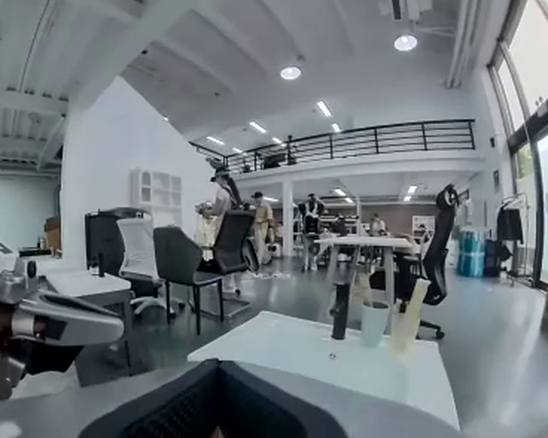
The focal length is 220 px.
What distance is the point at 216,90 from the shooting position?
259.83 inches

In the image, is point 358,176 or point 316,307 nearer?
point 316,307

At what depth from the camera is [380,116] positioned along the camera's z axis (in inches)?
228.11

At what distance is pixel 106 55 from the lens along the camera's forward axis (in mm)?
1336

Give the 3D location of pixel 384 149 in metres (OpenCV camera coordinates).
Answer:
(2.861, -1.786, 5.729)

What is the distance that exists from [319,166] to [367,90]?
2.40 meters

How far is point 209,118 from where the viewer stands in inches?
282.81

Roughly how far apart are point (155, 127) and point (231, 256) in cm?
306.8

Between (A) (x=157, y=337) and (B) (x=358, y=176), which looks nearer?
(A) (x=157, y=337)

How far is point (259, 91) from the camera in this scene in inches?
255.46

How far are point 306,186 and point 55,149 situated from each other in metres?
6.21

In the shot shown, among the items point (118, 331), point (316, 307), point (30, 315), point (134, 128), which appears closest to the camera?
point (30, 315)

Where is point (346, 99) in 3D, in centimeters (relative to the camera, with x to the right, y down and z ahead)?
(208.1, -331.8, 612.2)

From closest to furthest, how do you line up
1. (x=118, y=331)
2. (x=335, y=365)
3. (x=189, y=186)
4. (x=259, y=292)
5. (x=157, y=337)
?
(x=118, y=331) < (x=335, y=365) < (x=157, y=337) < (x=259, y=292) < (x=189, y=186)

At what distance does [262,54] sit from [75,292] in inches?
255.78

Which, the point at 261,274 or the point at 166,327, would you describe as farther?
the point at 261,274

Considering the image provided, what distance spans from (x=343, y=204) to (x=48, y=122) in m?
7.21

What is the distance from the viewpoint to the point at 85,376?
773 mm

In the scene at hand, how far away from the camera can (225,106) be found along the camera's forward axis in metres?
6.93

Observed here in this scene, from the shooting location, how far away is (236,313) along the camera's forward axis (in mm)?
1849

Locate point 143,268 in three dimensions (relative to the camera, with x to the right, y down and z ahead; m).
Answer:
(-0.987, 0.369, 1.496)

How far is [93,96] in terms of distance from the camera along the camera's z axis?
1.73 m

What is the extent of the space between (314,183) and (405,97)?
335.7cm
